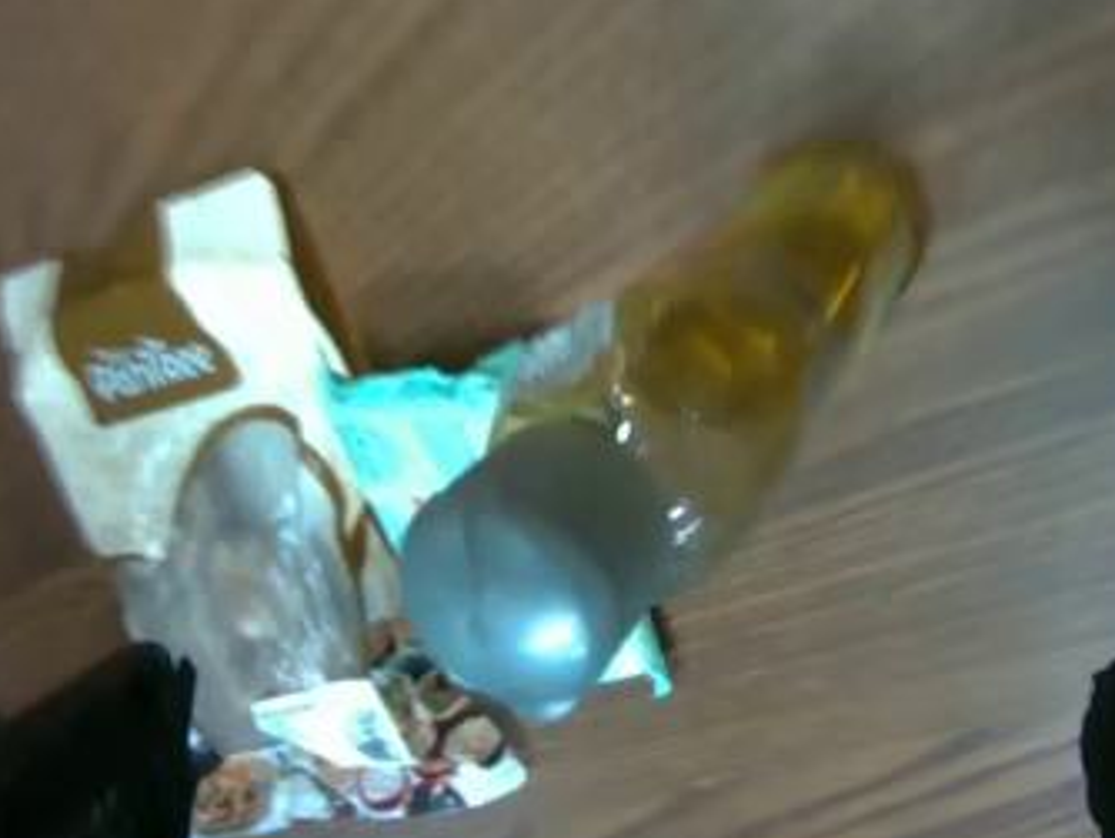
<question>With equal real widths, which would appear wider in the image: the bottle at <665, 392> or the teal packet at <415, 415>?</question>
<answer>The bottle.</answer>
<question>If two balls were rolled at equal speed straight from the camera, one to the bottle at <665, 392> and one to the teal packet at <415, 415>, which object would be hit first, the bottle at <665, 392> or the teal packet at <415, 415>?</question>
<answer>The bottle.</answer>
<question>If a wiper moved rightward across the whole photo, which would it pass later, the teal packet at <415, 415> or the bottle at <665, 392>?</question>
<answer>The bottle.</answer>
